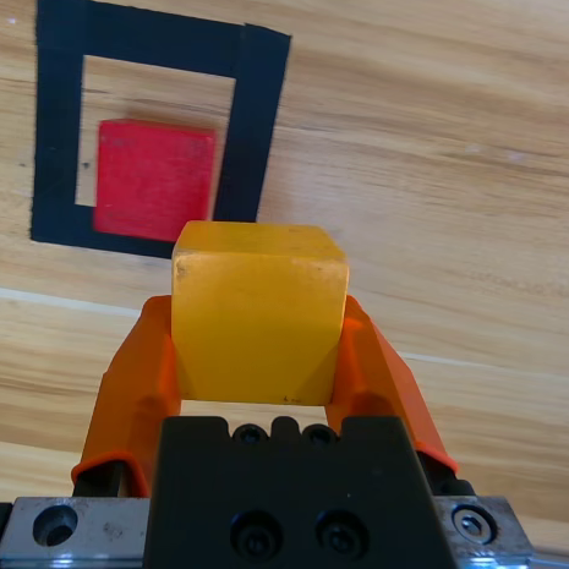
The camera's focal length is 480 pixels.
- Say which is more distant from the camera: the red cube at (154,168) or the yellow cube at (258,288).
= red cube
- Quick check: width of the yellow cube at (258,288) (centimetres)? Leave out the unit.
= 4.2
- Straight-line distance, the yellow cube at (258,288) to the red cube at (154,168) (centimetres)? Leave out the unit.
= 9.0
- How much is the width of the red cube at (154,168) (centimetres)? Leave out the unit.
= 4.4
